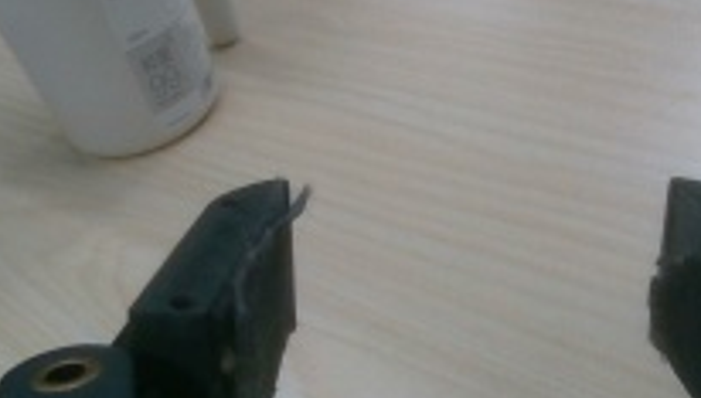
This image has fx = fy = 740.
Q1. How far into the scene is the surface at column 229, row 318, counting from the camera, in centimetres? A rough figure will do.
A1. About 7 cm

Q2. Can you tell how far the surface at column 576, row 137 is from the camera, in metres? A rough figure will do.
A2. About 0.27 m

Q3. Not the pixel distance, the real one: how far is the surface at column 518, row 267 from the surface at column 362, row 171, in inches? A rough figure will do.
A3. About 3 in

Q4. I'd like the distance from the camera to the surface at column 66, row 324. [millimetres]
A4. About 256 mm

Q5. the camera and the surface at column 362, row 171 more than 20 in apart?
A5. No

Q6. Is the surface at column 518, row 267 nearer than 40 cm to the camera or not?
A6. Yes

